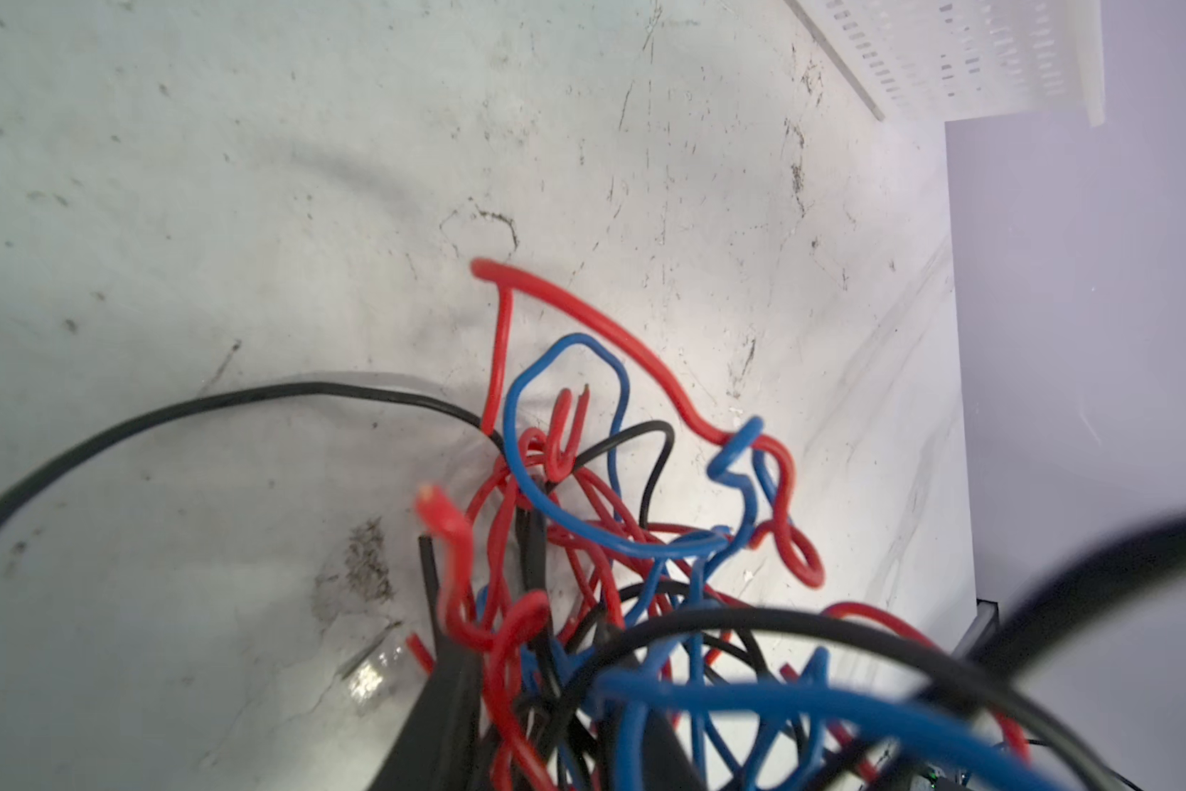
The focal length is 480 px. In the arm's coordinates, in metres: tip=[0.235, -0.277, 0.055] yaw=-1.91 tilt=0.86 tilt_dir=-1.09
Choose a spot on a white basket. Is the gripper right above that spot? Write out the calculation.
White basket: pixel (953, 40)
Going straight down, the gripper lands at: (446, 611)
Error right in the image: about 0.260 m
Error up in the image: about 0.240 m
Image right, in the arm's axes = (cos(yaw), sin(yaw)) = (cos(-1.91), sin(-1.91)) = (-0.333, -0.943)
Image up, in the arm's axes = (-sin(yaw), cos(yaw)) = (0.943, -0.333)
Move = error right * image right + error up * image up = 0.260 * (-0.333, -0.943) + 0.240 * (0.943, -0.333) = (0.140, -0.325) m
Target = tip + move = (0.235, -0.277) + (0.140, -0.325) = (0.375, -0.602) m
Length of the move = sqrt(0.140^2 + (-0.325)^2) = 0.354 m
Lined up (within 0.02 m)? 0.354 >= 0.02, so no
